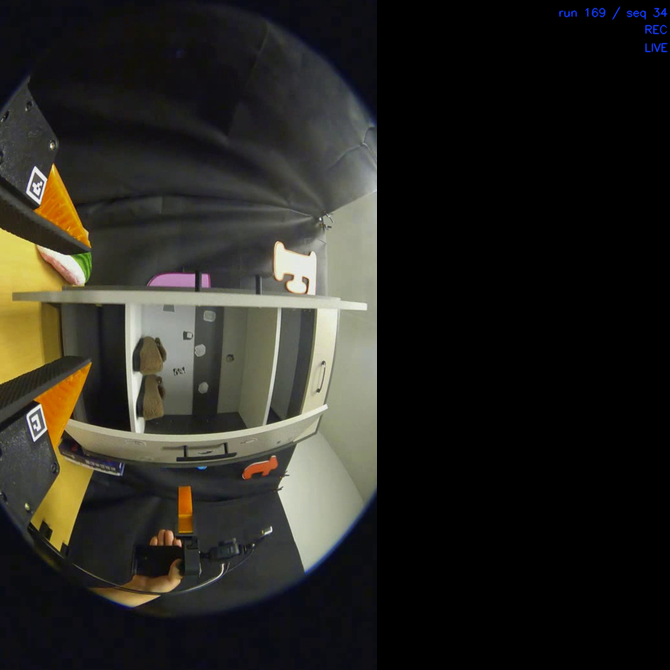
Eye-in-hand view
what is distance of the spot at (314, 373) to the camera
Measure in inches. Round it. The depth at the spot at (314, 373) is 23 inches.
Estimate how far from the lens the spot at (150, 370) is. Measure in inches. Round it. Along the camera's viewing axis, the spot at (150, 370) is 20 inches out.
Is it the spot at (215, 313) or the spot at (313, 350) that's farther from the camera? Comparing the spot at (313, 350) and the spot at (215, 313), the more distant object is the spot at (215, 313).
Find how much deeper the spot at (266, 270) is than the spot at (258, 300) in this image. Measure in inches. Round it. The difference in camera distance, the spot at (266, 270) minus the spot at (258, 300), is 22 inches.
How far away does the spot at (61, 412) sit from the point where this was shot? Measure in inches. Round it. The picture puts the spot at (61, 412) at a depth of 4 inches.
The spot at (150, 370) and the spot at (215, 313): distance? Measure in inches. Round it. The distance of the spot at (150, 370) from the spot at (215, 313) is about 14 inches.
